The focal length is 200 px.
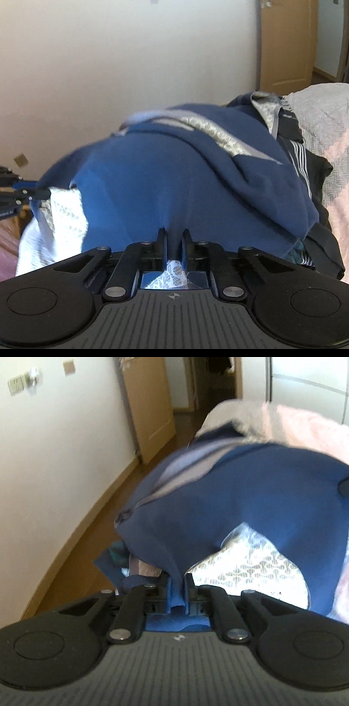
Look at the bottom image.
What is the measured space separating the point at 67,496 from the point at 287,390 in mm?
2218

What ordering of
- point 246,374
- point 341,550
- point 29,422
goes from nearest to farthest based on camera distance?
point 341,550 → point 29,422 → point 246,374

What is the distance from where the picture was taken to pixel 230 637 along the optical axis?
0.058 m

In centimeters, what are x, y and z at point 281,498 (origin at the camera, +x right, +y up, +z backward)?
(11.0, 3.5, -18.3)

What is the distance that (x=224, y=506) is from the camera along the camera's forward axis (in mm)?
192

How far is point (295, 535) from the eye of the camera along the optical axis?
0.178 m

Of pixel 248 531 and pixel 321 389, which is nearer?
pixel 248 531

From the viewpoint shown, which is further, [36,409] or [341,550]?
[36,409]

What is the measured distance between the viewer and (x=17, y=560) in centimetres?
78.8

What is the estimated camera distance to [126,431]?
5.281 feet

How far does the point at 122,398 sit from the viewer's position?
145.7 cm

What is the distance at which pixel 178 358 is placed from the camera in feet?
6.618

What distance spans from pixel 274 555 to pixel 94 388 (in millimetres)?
1603

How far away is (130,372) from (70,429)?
0.834 metres

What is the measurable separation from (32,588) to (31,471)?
2.094 feet

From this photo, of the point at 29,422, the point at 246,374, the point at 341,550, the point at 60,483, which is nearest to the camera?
the point at 341,550

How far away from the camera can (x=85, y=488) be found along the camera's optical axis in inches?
49.67

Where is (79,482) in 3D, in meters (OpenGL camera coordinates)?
(-0.637, 0.328, -1.201)

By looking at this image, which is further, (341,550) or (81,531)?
(81,531)

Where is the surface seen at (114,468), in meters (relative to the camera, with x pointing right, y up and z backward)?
(-0.497, 0.516, -1.545)

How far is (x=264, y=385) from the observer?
146.0cm

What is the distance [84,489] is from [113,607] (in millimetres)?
1351

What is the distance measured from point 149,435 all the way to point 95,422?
67.1 centimetres
